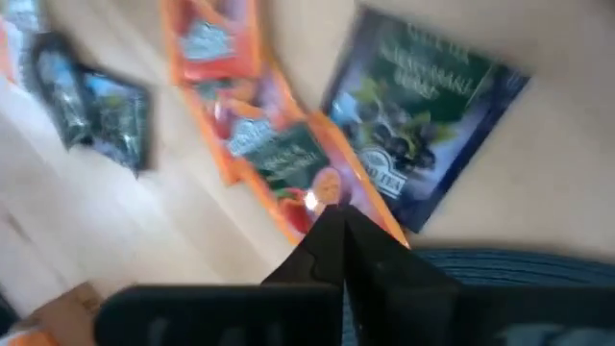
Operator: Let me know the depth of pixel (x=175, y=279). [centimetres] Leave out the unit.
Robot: 26
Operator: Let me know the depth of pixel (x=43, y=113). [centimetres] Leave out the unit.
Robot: 27
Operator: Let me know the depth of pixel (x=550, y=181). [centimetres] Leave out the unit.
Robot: 11
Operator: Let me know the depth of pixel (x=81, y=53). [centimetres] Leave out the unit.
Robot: 22
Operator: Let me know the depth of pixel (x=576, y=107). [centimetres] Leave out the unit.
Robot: 10
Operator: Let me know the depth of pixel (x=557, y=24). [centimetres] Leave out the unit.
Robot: 10
